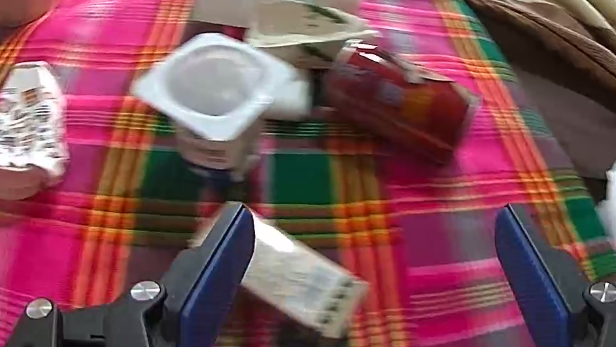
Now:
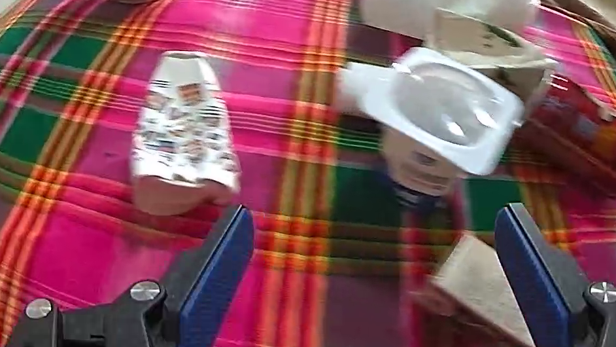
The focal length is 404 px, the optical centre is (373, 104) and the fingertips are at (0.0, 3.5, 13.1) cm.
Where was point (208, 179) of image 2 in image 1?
[31, 164]
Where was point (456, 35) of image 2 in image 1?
[280, 20]
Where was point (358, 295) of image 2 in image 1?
[152, 263]
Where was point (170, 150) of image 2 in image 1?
[11, 144]
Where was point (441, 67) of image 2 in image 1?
[220, 48]
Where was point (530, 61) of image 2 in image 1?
[347, 34]
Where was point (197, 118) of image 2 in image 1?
[34, 116]
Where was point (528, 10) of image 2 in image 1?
out of view
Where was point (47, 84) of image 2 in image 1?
out of view
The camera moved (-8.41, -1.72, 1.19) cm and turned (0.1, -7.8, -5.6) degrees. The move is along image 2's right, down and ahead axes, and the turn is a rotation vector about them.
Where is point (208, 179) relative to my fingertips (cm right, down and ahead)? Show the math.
Match in image 1: (31, 164)
Lens distortion: too large to triangulate
Estimated depth ≈ 16.1 cm
Right of the camera ≈ -7.1 cm
Down from the camera ≈ 3.2 cm
From the fingertips = (right, down, depth) - fingertips = (-7.1, 3.2, 16.1) - (0.0, 3.5, 13.1) = (-7.1, -0.3, 3.0) cm
Would closing now pinch that exact spot? no
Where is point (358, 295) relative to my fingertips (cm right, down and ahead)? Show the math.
Match in image 1: (152, 263)
Lens distortion: too large to triangulate
Estimated depth ≈ 16.7 cm
Right of the camera ≈ -0.6 cm
Down from the camera ≈ 8.6 cm
From the fingertips = (right, down, depth) - fingertips = (-0.6, 8.6, 16.7) - (0.0, 3.5, 13.1) = (-0.6, 5.1, 3.6) cm
Would closing now pinch that exact spot? no
